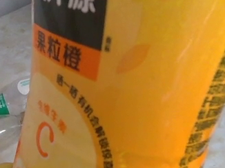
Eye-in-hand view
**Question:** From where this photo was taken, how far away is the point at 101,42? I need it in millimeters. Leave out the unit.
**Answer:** 48

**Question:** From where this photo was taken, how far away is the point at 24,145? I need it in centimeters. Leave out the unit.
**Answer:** 6.8

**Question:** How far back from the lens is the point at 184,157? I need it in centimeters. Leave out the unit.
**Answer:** 5.8

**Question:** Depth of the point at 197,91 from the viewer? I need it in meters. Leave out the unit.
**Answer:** 0.052

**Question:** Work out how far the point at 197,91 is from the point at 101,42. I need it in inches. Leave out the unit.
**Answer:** 0.8

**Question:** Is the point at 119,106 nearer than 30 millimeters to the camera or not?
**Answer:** nope

